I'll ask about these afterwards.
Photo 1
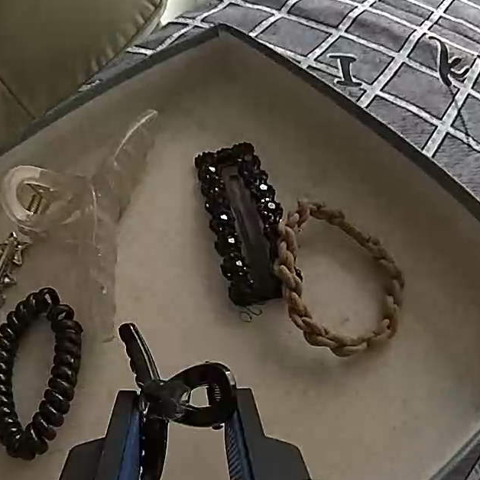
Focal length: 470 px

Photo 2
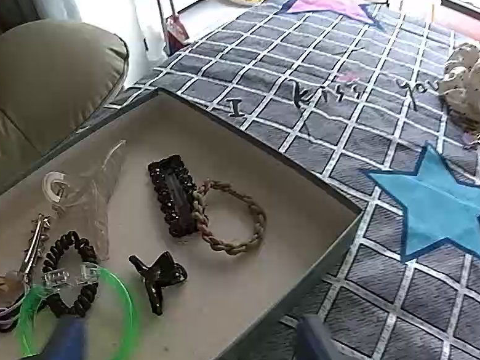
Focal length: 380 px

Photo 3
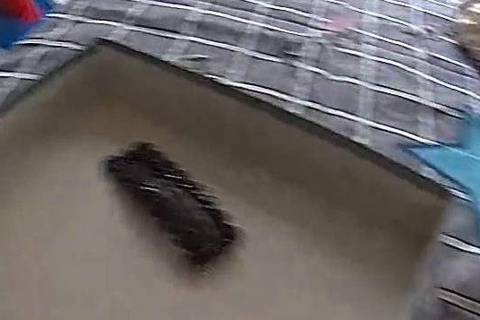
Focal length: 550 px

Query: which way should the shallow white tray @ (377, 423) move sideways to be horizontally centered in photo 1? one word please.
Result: left
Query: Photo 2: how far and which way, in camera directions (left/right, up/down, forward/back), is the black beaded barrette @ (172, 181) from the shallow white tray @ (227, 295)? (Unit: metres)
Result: left: 0.036, then up: 0.076, then forward: 0.055
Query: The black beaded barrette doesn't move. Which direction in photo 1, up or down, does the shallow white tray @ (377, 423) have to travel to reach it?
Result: up
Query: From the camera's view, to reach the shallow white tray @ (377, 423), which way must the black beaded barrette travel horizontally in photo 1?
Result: right
